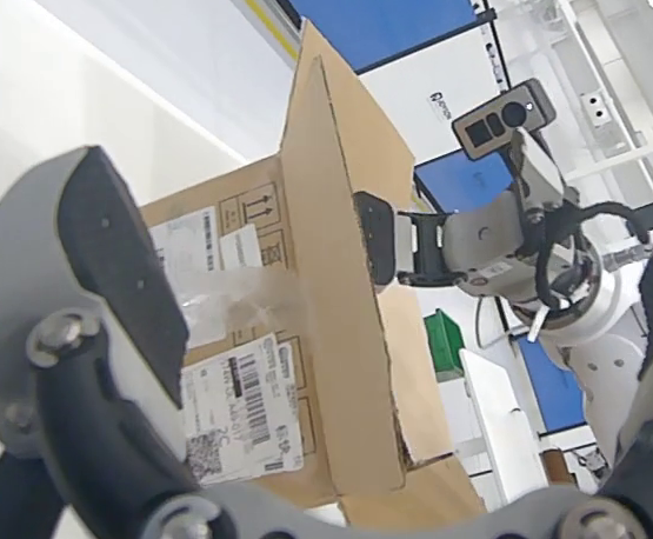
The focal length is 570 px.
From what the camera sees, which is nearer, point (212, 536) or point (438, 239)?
point (212, 536)

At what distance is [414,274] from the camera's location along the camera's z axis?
339 millimetres

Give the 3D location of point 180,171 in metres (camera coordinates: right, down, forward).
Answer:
(-0.153, -0.103, 0.601)

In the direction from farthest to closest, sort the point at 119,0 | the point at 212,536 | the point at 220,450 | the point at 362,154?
the point at 119,0
the point at 362,154
the point at 220,450
the point at 212,536

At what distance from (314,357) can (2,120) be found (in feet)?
0.904

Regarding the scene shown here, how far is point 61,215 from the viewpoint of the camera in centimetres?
9.0

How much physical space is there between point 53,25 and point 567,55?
23.504 feet

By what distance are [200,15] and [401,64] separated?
4.975ft

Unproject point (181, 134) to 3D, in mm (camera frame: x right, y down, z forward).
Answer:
(-159, -147, 622)

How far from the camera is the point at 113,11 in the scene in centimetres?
170.0

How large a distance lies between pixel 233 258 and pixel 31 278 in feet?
1.126

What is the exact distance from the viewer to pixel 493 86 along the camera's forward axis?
140.88 inches

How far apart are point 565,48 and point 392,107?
4.014m

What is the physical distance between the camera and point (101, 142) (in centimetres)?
49.9

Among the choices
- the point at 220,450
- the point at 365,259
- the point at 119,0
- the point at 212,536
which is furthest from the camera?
the point at 119,0

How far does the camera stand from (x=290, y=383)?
0.389 meters

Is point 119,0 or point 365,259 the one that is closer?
point 365,259

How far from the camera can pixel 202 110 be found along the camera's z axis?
204.6 centimetres

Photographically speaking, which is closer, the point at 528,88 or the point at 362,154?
the point at 528,88

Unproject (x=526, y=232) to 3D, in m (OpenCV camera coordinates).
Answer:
(0.109, -0.019, 0.300)

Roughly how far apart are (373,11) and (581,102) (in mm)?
4466

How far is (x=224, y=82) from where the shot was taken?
2.265 m

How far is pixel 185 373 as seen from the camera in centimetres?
42.8
